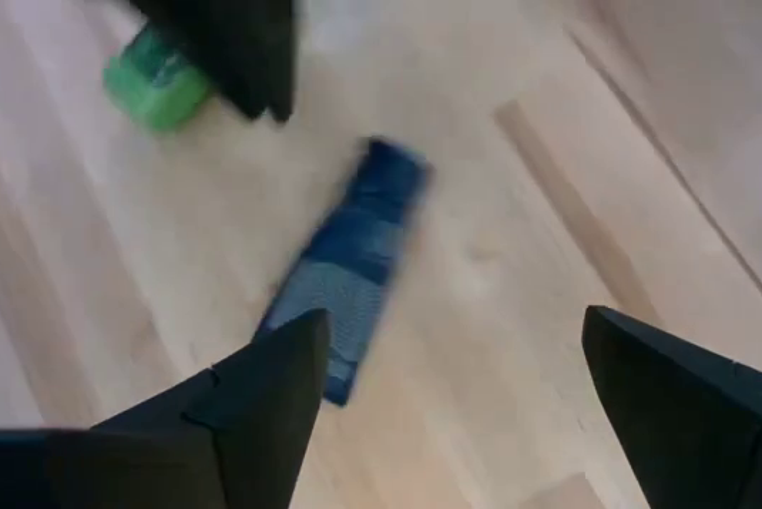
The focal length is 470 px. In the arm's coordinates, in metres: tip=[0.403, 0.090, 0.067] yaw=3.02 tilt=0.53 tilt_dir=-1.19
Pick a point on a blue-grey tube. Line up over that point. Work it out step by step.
Blue-grey tube: at (343, 285)
Going straight down, the gripper lands at: (502, 321)
Gap right in the image ≈ -0.056 m
Gap up in the image ≈ 0.013 m
Image right, in the arm's axes = (cos(yaw), sin(yaw)) = (cos(3.02), sin(3.02)) = (-0.993, 0.121)
Image up, in the arm's axes = (-sin(yaw), cos(yaw)) = (-0.121, -0.993)
Move = gap right × image right + gap up × image up = -0.056 × (-0.993, 0.121) + 0.013 × (-0.121, -0.993) = (0.054, -0.020) m
Goal = tip + move = (0.403, 0.090) + (0.054, -0.020) = (0.457, 0.070) m
Length of the move = √(0.054² + (-0.020)²) = 0.058 m
Lined up to begin with (within 0.02 m)? 0.058 ≥ 0.02, so no
